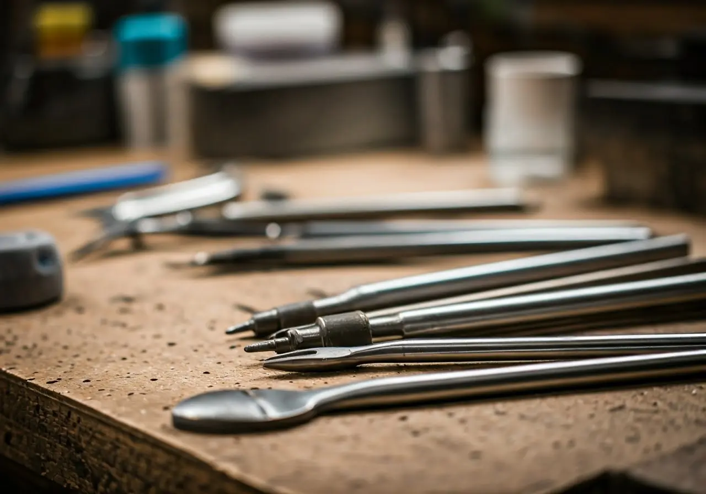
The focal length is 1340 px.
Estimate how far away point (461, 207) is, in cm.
60.2
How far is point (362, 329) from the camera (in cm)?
41.1
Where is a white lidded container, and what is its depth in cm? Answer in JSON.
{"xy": [150, 78], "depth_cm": 79.4}
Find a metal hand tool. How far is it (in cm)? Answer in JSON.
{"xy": [466, 281], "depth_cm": 45.6}
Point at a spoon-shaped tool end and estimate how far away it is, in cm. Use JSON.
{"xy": [242, 411], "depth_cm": 37.0}
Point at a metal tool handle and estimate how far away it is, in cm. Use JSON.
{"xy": [428, 246], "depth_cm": 52.3}
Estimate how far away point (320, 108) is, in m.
0.77
